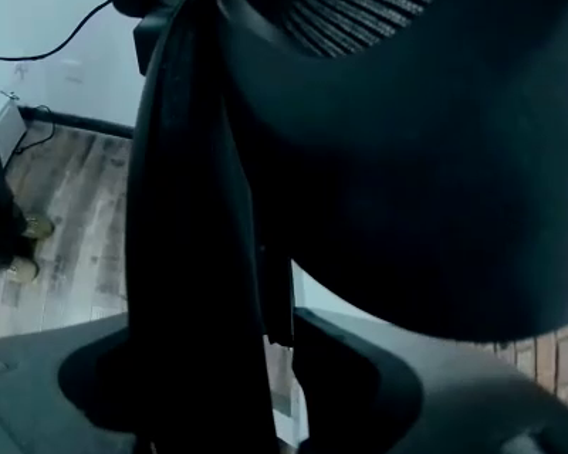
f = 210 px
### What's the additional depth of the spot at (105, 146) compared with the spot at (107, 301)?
0.150 m.

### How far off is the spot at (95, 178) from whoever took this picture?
0.815 m.

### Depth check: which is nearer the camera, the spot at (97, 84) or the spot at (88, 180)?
The spot at (97, 84).

